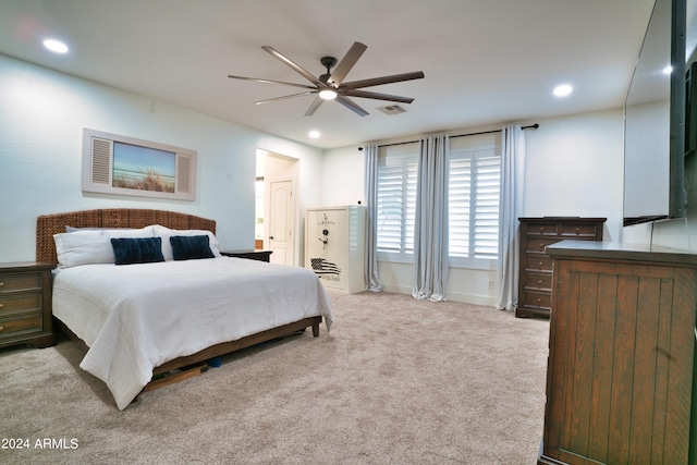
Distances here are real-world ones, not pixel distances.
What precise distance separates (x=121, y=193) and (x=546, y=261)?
5.15 metres

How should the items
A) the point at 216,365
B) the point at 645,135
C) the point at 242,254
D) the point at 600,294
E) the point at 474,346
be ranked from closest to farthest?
the point at 600,294 < the point at 645,135 < the point at 216,365 < the point at 474,346 < the point at 242,254

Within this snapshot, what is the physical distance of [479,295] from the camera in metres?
5.09

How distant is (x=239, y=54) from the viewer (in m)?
3.07

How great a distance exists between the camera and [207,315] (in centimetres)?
248

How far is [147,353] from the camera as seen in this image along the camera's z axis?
207 centimetres

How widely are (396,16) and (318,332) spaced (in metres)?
2.82

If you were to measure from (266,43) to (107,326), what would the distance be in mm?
2434

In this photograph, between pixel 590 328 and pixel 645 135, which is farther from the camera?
pixel 645 135

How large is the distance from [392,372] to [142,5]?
3.23 m

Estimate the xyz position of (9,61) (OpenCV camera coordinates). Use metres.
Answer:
(-3.18, -1.60, 3.19)

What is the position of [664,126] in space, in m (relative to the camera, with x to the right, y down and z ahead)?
(1.38, -0.46, 1.48)

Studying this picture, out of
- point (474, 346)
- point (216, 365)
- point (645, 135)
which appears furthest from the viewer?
point (474, 346)

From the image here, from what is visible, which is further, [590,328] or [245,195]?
[245,195]

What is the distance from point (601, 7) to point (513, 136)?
2520 millimetres

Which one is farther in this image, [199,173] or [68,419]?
[199,173]

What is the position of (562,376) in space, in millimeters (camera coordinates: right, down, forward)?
(904, 607, 1438)

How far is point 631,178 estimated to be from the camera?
2373mm

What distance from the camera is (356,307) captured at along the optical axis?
15.5 feet

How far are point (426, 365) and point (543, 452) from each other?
1303 millimetres

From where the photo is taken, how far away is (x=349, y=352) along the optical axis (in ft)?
9.88

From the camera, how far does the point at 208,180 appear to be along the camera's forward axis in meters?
4.82

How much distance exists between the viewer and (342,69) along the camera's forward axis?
261 cm
